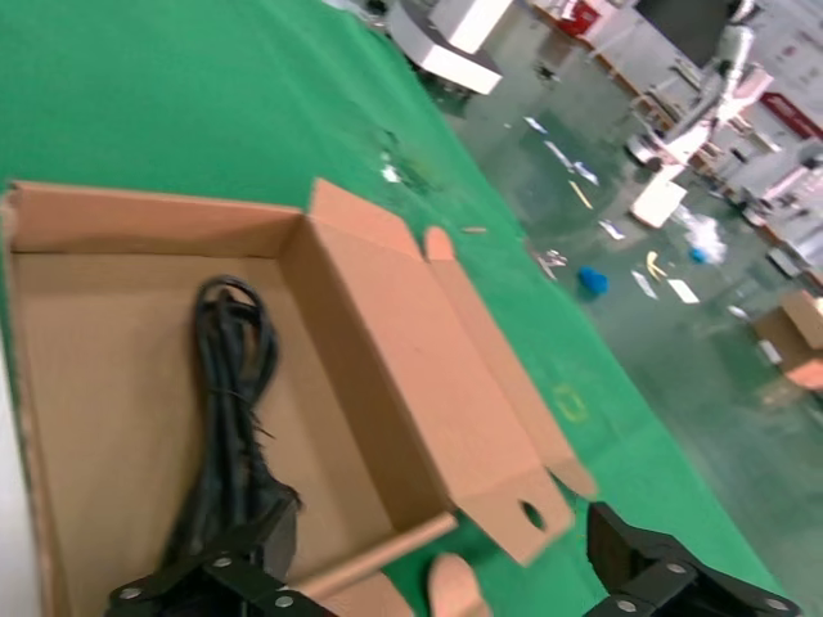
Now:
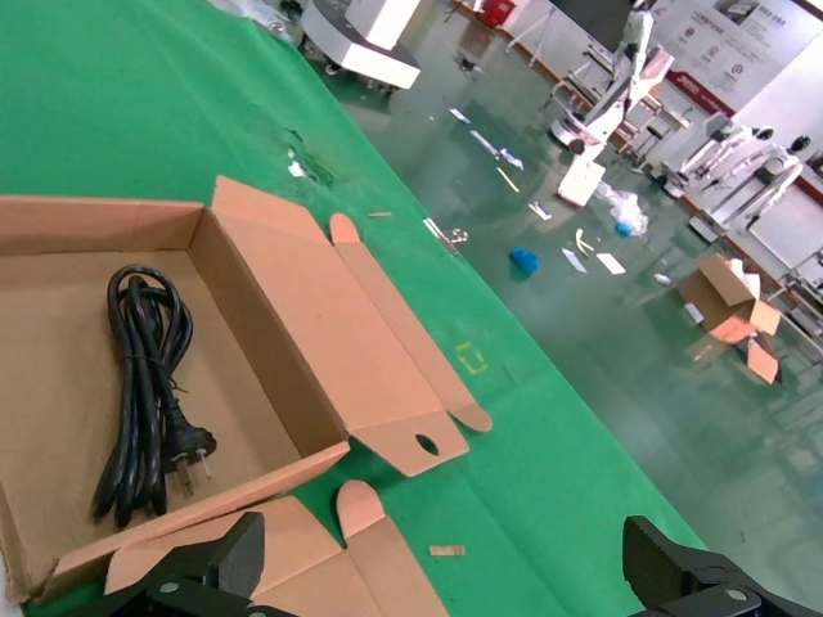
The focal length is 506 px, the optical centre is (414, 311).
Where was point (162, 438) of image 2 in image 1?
[244, 496]
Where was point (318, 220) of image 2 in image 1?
[413, 233]
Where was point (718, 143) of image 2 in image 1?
[809, 171]
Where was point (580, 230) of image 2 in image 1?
[653, 253]
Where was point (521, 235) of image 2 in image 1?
[586, 252]
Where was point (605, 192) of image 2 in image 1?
[681, 215]
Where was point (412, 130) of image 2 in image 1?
[486, 137]
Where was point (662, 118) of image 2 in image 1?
[750, 141]
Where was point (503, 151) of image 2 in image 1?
[577, 164]
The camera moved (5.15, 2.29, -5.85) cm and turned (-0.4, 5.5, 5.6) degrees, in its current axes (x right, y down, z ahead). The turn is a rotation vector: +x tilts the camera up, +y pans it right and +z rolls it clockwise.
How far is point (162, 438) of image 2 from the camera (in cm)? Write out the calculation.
Match in image 1: (244, 496)
Lens distortion: small
Without the rotation = (244, 496) rotated by (0.4, -5.5, -5.6) degrees = (208, 517)
Parallax in y = 517 - 438 = 79 px
Pixels from centre = 517 - 311 = 206 px
Depth = (focal length * move down - pixels from centre * move ahead) / parallax = (506 * 2.29 - 206 * (-5.85)) / 79 = (1158.74 - (-1205.1)) / 79 = 2363.84 / 79 = 29.9 cm
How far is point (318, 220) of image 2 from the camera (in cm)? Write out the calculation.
Match in image 1: (413, 233)
Lens distortion: small
Without the rotation = (413, 233) rotated by (0.4, -5.5, -5.6) degrees = (356, 232)
Parallax in x = 356 - 318 = 38 px
Pixels from centre = 356 - 414 = -58 px
Depth = (focal length * move right - pixels from centre * move ahead) / parallax = (506 * 5.15 - (-58) * (-5.85)) / 38 = (2605.9 - 339.3) / 38 = 2266.6 / 38 = 59.6 cm
